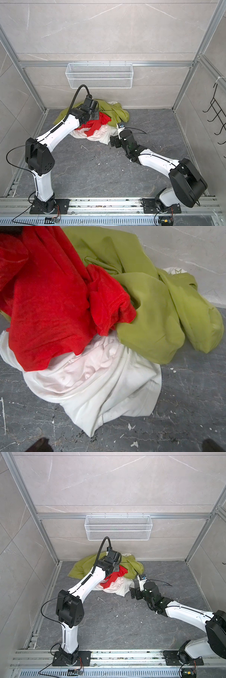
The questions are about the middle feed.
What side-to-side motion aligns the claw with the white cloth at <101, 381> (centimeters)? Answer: left by 3.7 cm
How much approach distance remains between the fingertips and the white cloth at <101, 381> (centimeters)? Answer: 13.7 cm
